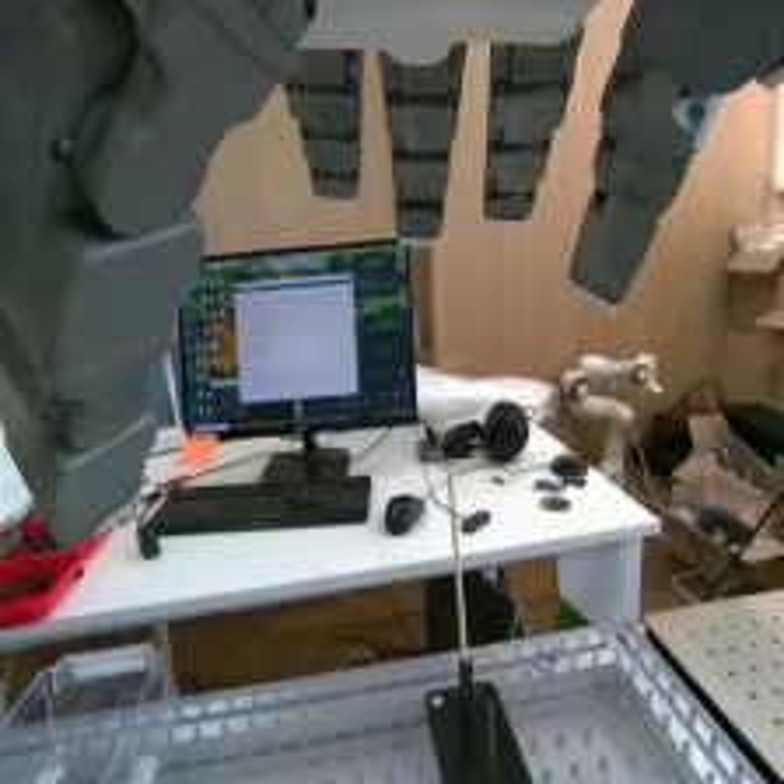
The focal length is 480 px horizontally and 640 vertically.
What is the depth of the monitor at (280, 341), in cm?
110.2
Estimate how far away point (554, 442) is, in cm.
121.0
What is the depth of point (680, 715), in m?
0.423
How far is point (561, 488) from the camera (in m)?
0.982
